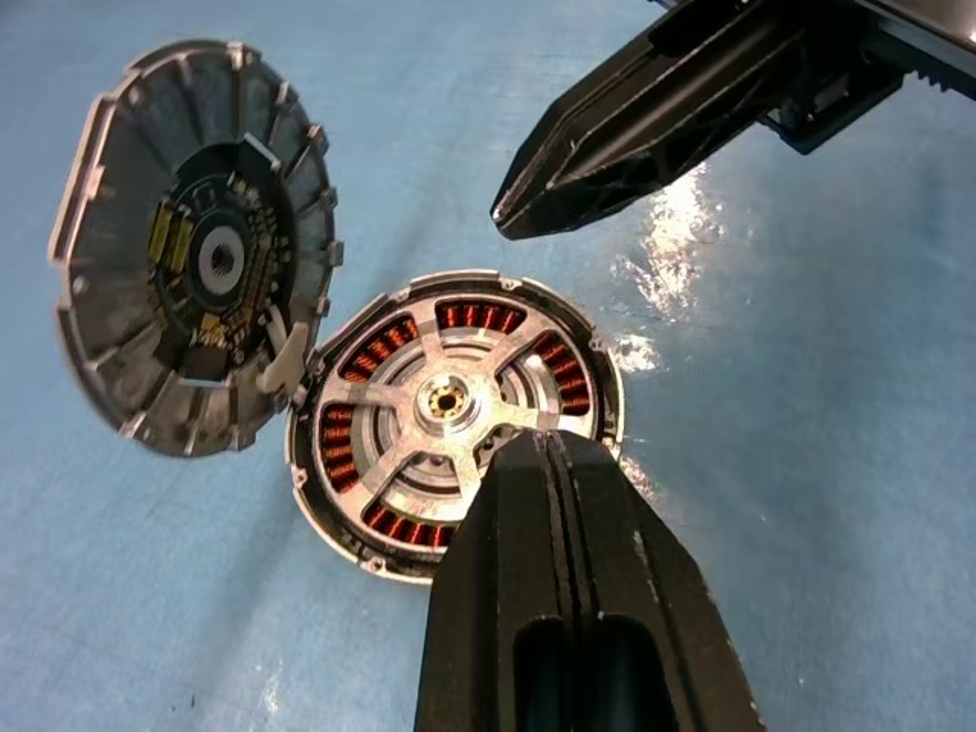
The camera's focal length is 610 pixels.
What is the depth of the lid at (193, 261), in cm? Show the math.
Actual span ≈ 8.1 cm
Edges: (140, 439), (256, 50)
Span in the image = √((256 - 140)² + (439 - 50)²) = 406 px
Distance from the camera = focal length · actual span / span in the image = 610 · 8.1 / 406 = 12.2 cm
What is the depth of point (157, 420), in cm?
11.6
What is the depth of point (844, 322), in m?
0.197
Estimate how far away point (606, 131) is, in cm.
12.2
